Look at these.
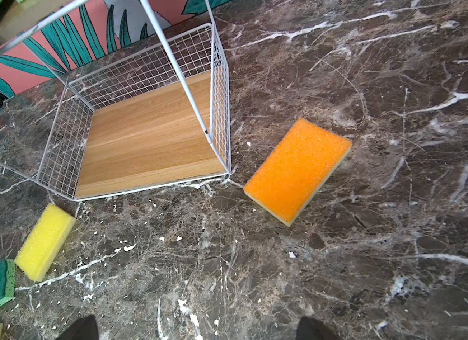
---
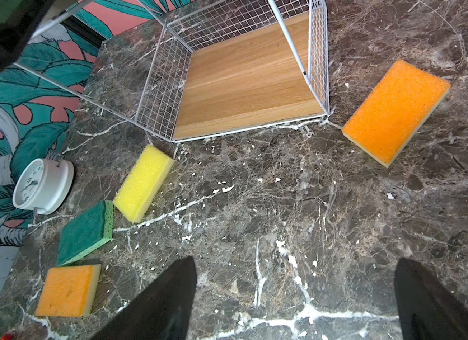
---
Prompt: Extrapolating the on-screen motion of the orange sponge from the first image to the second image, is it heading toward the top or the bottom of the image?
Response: the top

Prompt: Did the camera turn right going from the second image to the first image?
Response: yes

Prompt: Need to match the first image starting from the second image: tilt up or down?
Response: up

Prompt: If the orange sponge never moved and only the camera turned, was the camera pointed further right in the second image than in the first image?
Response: no

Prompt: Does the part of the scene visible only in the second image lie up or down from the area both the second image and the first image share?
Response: down

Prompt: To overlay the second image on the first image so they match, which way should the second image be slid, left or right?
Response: left

